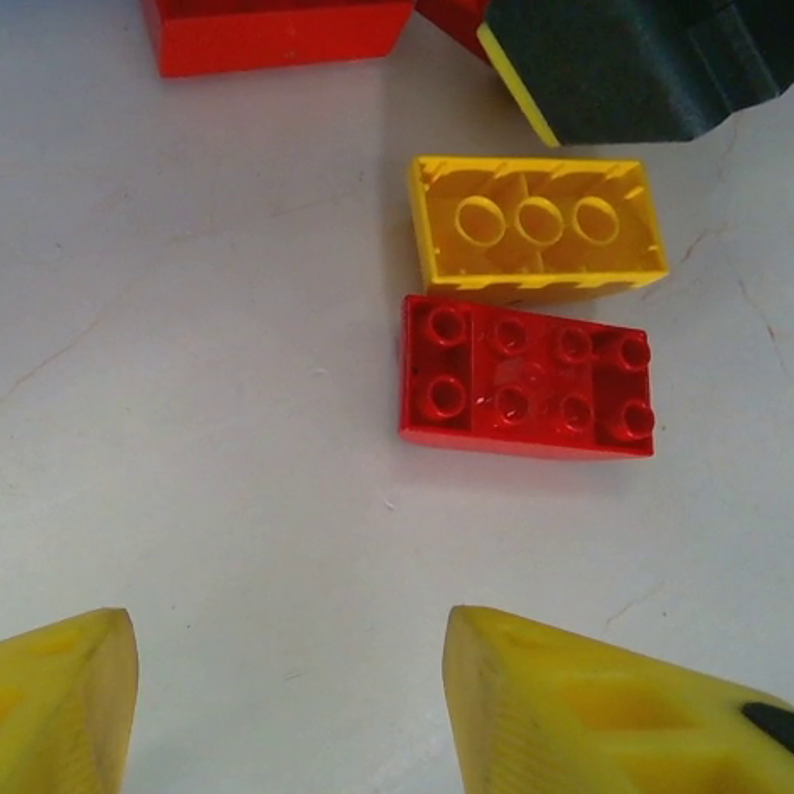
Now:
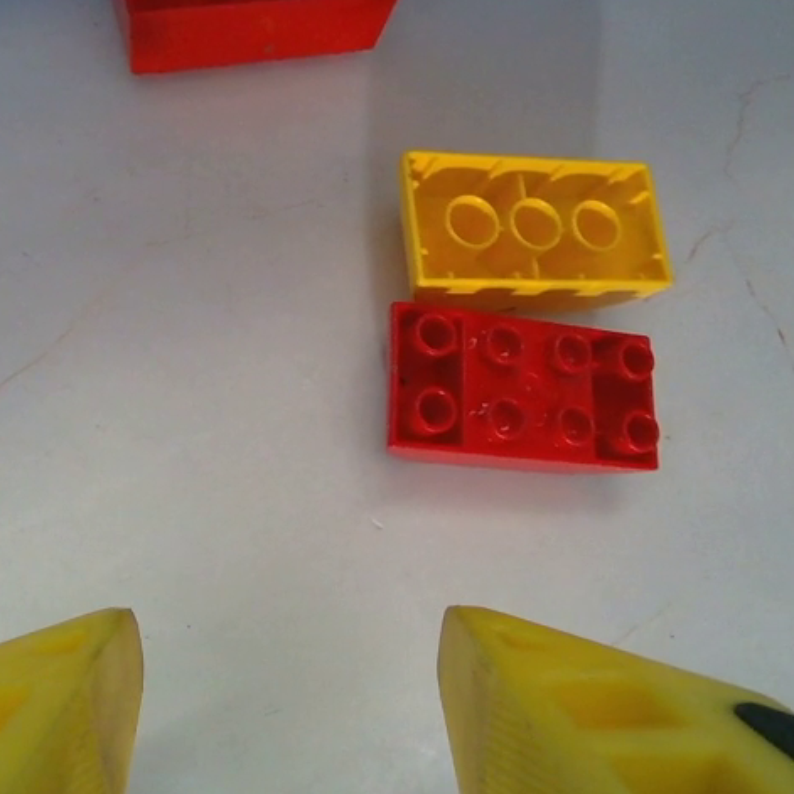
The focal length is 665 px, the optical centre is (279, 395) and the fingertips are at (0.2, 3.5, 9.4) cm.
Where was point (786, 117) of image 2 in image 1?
[778, 126]
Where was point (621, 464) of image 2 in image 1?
[618, 450]
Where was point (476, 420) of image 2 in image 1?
[483, 407]
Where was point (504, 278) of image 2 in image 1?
[511, 274]
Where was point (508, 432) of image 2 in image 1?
[513, 418]
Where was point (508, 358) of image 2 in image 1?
[514, 349]
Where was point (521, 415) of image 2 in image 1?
[526, 402]
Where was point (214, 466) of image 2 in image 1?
[235, 448]
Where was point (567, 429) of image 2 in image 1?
[568, 415]
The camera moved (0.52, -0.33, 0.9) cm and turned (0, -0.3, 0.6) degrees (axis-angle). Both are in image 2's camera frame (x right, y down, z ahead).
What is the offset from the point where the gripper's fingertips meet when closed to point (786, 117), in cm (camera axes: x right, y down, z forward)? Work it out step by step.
In image 1: (778, 126)
Lens distortion: small
Corrected for the turn = (778, 126) rotated by (0, 0.3, -0.6) degrees = (781, 120)
Disparity in x = 781 - 786 = -5 px, too small to triangulate
Depth ≈ 20.3 cm
Right of the camera ≈ 15.7 cm
Down from the camera ≈ -8.6 cm
From the fingertips = (right, down, depth) - fingertips = (15.7, -8.6, 20.3) - (0.2, 3.5, 9.4) = (15.5, -12.1, 10.9) cm
Between the fingers? no
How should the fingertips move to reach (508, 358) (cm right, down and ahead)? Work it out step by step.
In image 1: (514, 349)
Lens distortion: small
Corrected for the turn = (514, 349) rotated by (0, 0.3, -0.6) degrees = (517, 346)
Disparity in y = 346 - 358 = -12 px
Pixels from centre = 346 - 395 = -49 px
Depth = (focal length · move down - pixels from centre · move ahead) / disparity = (665 · (-0.33) - (-49) · 0.9) / (-12) = (-219.45 - (-44.1)) / (-12) = -175.35 / (-12) = 14.6 cm
Right of the camera = (x - centre x) · depth / focal length = (508 - 279) · 14.6 / 665 = 5.0 cm
Down from the camera = (y - centre y) · depth / focal length = (358 - 395) · 14.6 / 665 = -0.8 cm
From the fingertips = (right, down, depth) - fingertips = (5.0, -0.8, 14.6) - (0.2, 3.5, 9.4) = (4.8, -4.3, 5.2) cm
Between the fingers? no
